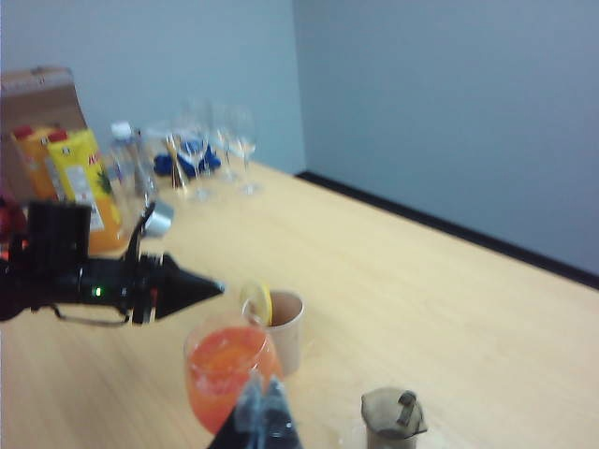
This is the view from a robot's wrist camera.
(1) does the gripper need to shift left to line up with the lemon slice
Solution: yes
(2) How far is the lemon slice beyond where the jaws currently end, along the gripper axis? No need to be exact.
Solution: about 34cm
